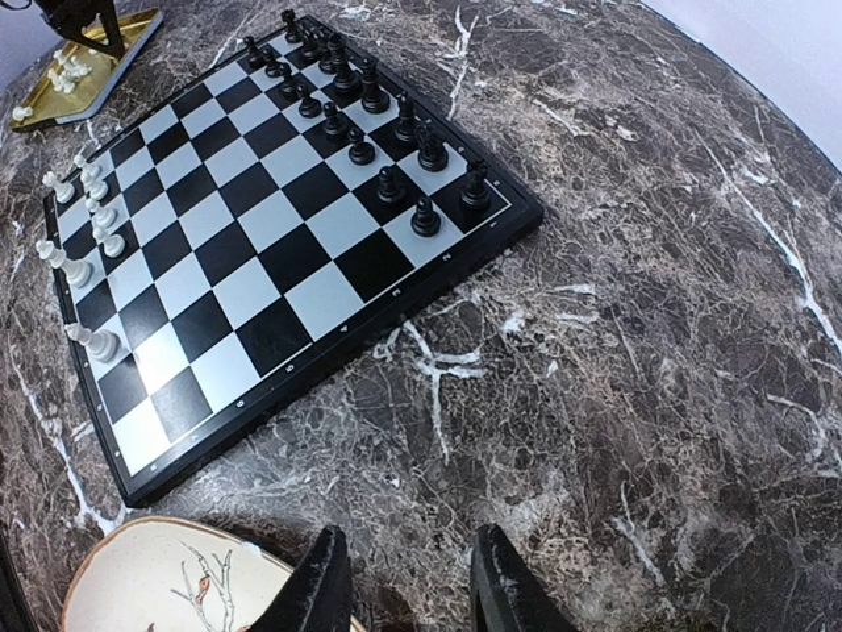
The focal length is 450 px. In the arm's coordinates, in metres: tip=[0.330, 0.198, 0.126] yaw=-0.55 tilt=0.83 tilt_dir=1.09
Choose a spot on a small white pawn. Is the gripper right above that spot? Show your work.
Small white pawn: pixel (100, 345)
Spot straight below the gripper: (430, 516)
Offset right in the picture ≈ -0.190 m
Offset up in the picture ≈ 0.082 m
Picture right, in the arm's axes = (cos(yaw), sin(yaw)) = (cos(-0.55), sin(-0.55)) = (0.853, -0.523)
Picture up, in the arm's axes = (-sin(yaw), cos(yaw)) = (0.523, 0.853)
Move = offset right × picture right + offset up × picture up = -0.190 × (0.853, -0.523) + 0.082 × (0.523, 0.853) = (-0.119, 0.169) m
Goal = tip + move = (0.330, 0.198) + (-0.119, 0.169) = (0.211, 0.367) m
Distance to move = √((-0.119)² + 0.169²) = 0.207 m
Lined up (within 0.02 m)? 0.207 ≥ 0.02, so no
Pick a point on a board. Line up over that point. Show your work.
Board: pixel (267, 263)
Spot straight below the gripper: (430, 516)
Offset right in the picture ≈ -0.086 m
Offset up in the picture ≈ 0.129 m
Picture right, in the arm's axes = (cos(yaw), sin(yaw)) = (cos(-0.55), sin(-0.55)) = (0.853, -0.523)
Picture up, in the arm's axes = (-sin(yaw), cos(yaw)) = (0.523, 0.853)
Move = offset right × picture right + offset up × picture up = -0.086 × (0.853, -0.523) + 0.129 × (0.523, 0.853) = (-0.006, 0.155) m
Goal = tip + move = (0.330, 0.198) + (-0.006, 0.155) = (0.324, 0.353) m
Distance to move = √((-0.006)² + 0.155²) = 0.155 m
Already lined up (within 0.02 m)? 0.155 ≥ 0.02, so no
